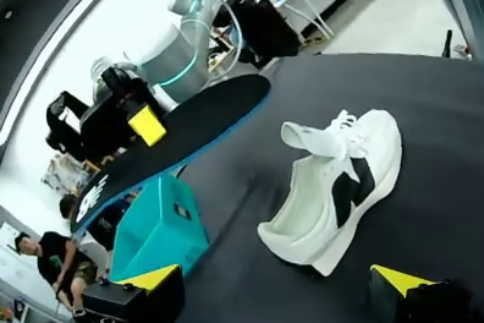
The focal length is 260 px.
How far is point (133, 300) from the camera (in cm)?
6.3
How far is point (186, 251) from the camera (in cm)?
57.1
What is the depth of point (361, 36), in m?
2.387
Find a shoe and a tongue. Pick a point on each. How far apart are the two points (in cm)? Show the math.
Shoe: at (350, 171), depth ~ 34.8 cm
Tongue: at (320, 142), depth ~ 33.3 cm
Difference across the image ~ 5.8 cm
Depth difference = 34.8 - 33.3 = 1.5 cm
Distance = sqrt(difference across the image**2 + depth difference**2) = sqrt(5.8**2 + 1.5**2) = 6.0 cm
